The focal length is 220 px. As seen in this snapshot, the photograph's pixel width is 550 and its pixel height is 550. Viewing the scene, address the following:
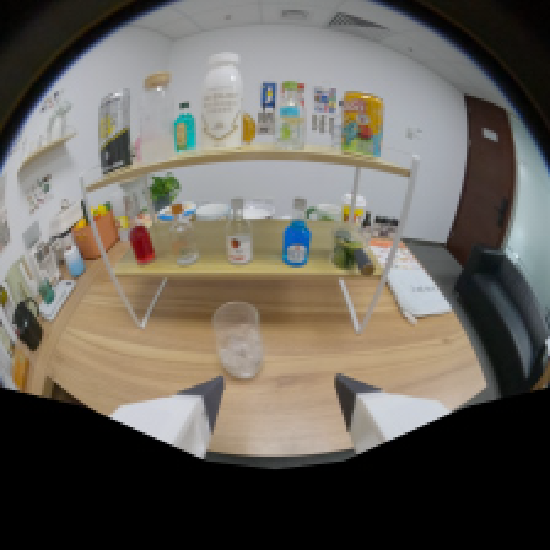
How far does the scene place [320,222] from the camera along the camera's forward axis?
0.460m

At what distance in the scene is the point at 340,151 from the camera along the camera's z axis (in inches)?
10.32

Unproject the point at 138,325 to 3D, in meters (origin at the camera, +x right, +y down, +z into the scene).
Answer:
(-0.300, 0.107, 0.394)

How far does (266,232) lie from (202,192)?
1.874 meters

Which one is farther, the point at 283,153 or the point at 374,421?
the point at 283,153

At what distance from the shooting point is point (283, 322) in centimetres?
43.9

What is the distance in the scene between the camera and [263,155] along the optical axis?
0.210 metres

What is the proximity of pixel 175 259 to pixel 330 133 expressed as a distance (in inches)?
76.95

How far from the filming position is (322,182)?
1937 millimetres

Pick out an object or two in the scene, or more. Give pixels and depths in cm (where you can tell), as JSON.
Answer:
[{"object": "yellow-green box", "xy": [362, 123], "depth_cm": 19.1}, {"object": "large white jug", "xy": [222, 101], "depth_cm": 17.6}, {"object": "dark chair", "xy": [504, 322]}, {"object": "small green plant", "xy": [163, 190], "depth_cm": 126.0}, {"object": "clear glass", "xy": [236, 340]}, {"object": "wooden table", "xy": [406, 357], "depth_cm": 35.8}]

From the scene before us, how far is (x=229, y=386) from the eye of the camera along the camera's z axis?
32.3 centimetres

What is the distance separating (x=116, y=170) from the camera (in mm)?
214

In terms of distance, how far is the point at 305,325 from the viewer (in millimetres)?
435

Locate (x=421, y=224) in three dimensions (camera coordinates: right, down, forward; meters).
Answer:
(1.822, -0.649, 2.168)

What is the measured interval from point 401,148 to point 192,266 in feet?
7.719

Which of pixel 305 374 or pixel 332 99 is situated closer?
pixel 305 374

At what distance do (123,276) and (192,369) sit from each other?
0.683 feet

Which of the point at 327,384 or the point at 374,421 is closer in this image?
the point at 374,421
